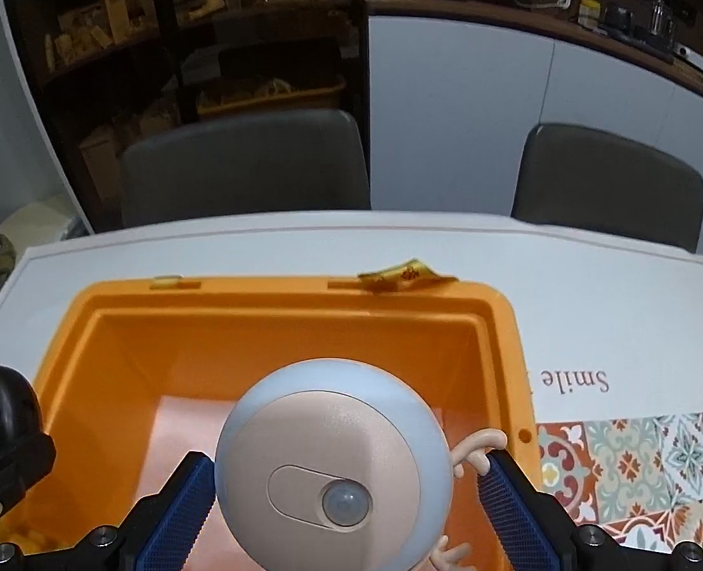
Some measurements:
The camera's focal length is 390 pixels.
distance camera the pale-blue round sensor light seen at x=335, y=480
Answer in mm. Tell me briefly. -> Estimated at 89 millimetres.
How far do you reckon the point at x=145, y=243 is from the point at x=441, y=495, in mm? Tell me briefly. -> Somewhere around 546 millimetres.
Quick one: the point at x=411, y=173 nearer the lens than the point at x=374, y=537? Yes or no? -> no
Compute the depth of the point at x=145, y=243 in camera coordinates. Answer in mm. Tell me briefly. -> Close to 514 millimetres.
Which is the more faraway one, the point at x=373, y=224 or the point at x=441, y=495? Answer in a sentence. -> The point at x=373, y=224 is further away.
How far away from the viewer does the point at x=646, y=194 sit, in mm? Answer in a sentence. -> That's 477 millimetres.
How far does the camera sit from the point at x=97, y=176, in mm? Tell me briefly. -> About 987 millimetres.
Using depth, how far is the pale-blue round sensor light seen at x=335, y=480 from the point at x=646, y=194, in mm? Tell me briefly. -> 640 millimetres
